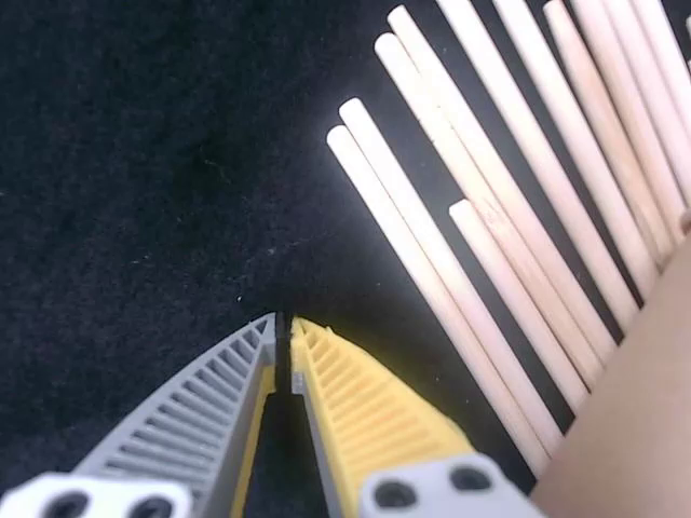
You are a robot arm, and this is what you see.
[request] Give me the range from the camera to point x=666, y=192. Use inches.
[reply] 5 in.
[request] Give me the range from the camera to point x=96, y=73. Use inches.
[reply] 5 in.
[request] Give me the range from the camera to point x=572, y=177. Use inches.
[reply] 5 in.
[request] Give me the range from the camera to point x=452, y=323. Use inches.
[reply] 5 in.
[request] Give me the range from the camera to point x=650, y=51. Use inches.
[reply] 5 in.
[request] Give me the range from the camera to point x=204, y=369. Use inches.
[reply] 4 in.
